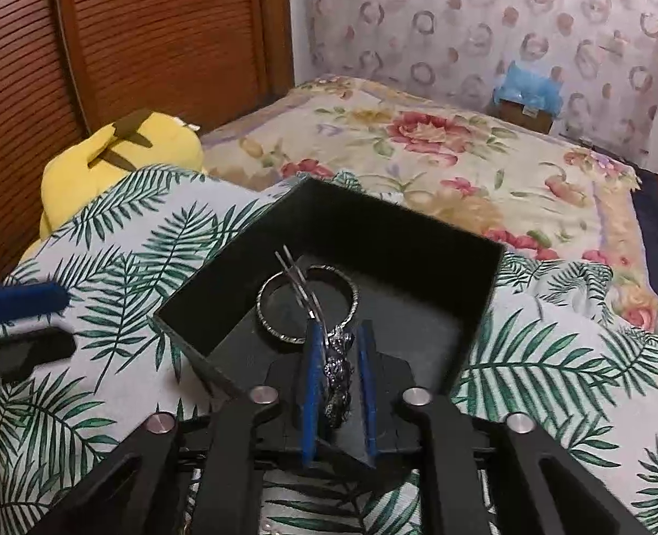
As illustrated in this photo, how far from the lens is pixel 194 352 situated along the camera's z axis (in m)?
0.127

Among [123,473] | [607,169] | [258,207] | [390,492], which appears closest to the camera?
[123,473]

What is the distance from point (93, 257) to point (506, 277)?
589 mm

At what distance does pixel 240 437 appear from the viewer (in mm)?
66

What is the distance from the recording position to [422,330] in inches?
7.48

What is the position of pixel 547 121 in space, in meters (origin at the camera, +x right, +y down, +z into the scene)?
(1.088, -0.716, 1.301)

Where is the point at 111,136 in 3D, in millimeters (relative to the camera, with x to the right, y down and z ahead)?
(-428, -247, 518)

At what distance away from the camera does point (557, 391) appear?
0.153 m

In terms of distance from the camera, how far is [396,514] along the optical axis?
0.124 metres

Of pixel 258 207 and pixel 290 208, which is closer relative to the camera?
pixel 290 208

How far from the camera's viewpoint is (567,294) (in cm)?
42.0

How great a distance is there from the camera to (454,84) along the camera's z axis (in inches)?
63.76

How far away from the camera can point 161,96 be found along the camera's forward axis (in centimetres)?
80.2

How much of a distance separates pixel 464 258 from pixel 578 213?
777 millimetres

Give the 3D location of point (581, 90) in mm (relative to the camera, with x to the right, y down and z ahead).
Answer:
(1350, -926, 1222)

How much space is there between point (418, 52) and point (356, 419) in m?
1.991

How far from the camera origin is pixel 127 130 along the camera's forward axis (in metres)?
0.541

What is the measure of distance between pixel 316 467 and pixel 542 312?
165mm

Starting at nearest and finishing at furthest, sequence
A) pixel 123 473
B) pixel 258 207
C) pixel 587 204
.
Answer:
1. pixel 123 473
2. pixel 258 207
3. pixel 587 204

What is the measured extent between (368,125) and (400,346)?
96.0 centimetres

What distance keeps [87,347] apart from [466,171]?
884mm

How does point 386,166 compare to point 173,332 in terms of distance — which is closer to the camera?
point 173,332
